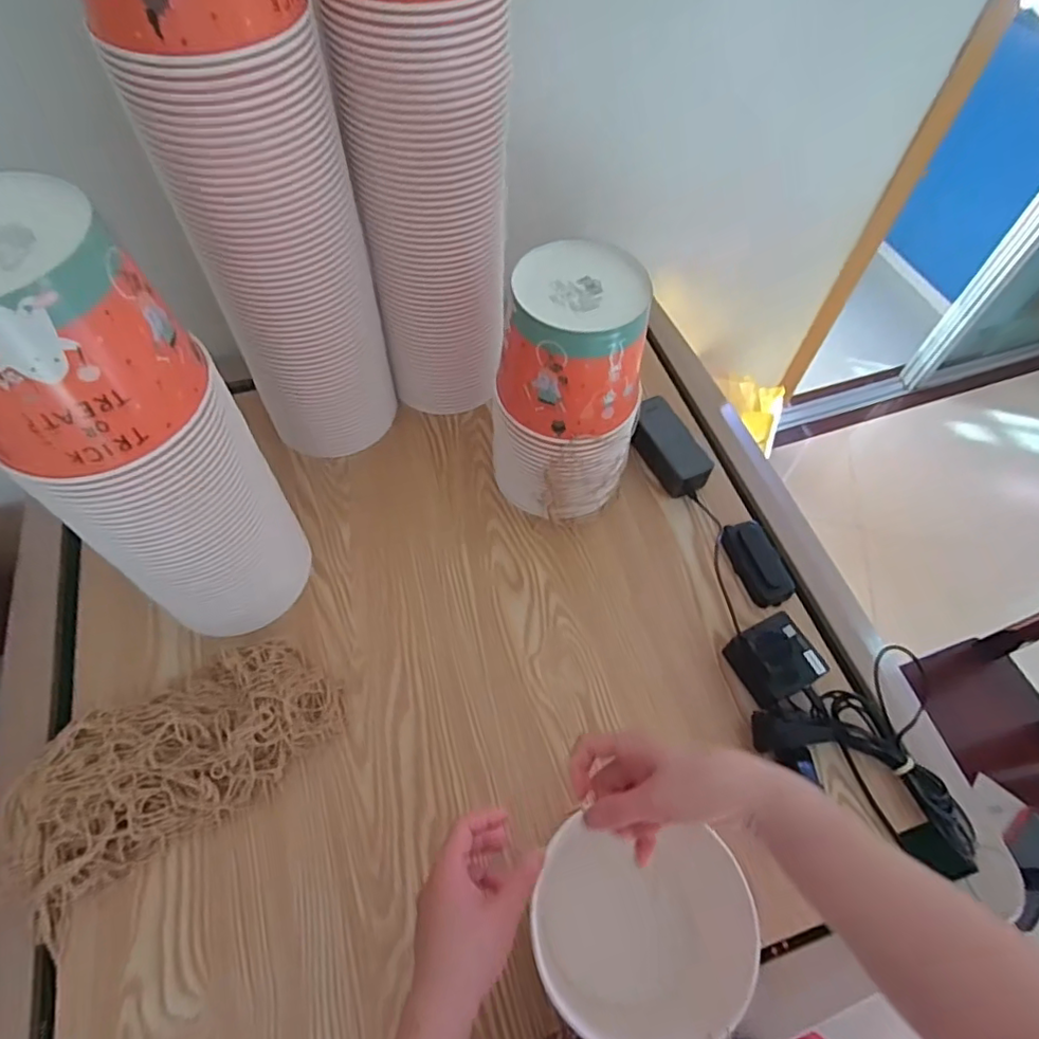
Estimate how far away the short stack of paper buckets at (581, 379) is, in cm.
67.8
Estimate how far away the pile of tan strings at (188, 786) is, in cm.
58.8
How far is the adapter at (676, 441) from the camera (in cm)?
79.6
